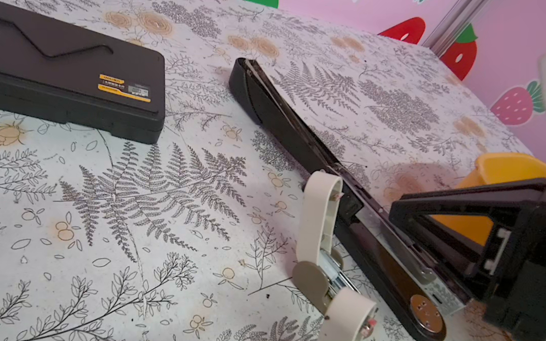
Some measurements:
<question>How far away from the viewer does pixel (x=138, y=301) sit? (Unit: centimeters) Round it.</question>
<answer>18 centimeters.</answer>
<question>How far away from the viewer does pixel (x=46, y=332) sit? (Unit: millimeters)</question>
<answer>142 millimeters.</answer>
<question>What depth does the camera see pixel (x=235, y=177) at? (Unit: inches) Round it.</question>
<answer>11 inches.</answer>
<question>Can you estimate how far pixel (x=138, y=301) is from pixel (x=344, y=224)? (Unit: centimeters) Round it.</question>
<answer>18 centimeters.</answer>
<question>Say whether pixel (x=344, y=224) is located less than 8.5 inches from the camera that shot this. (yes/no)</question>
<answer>No.</answer>
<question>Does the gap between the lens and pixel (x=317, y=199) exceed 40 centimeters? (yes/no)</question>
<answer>No.</answer>
